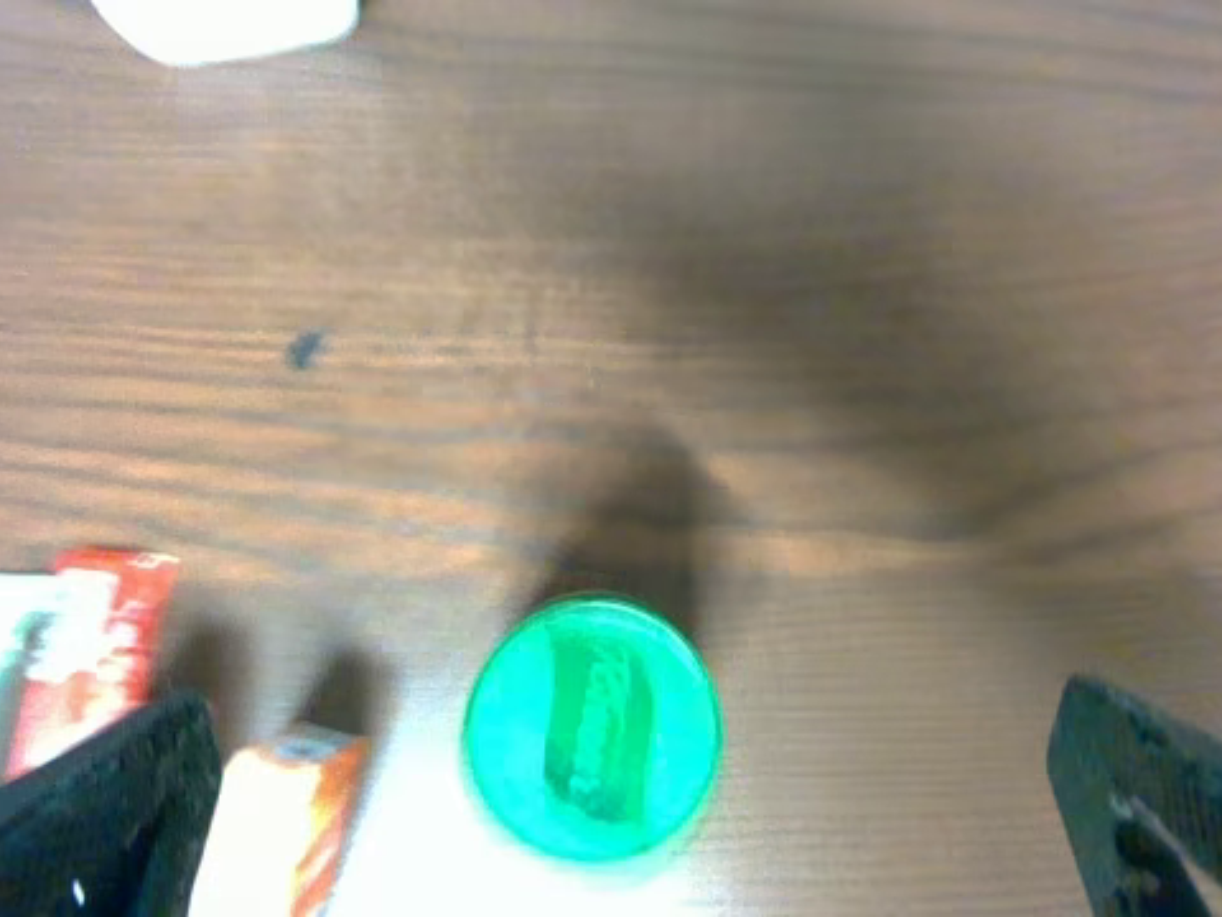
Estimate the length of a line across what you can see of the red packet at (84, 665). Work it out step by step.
True size ~ 4.1 cm
Opposite edges: (35, 655), (149, 680)
Size in pixels = sqrt((149 - 35)**2 + (680 - 655)**2) = 117 px
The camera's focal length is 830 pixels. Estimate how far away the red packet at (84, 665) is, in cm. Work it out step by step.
Depth = focal length * true size / size in pixels = 830 * 4.1 / 117 = 29.1 cm
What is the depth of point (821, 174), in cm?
31.8
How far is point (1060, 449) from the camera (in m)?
0.30
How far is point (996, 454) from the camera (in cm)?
30.3
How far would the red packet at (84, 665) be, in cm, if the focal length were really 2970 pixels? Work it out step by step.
Depth = focal length * true size / size in pixels = 2970 * 4.1 / 117 = 104.1 cm
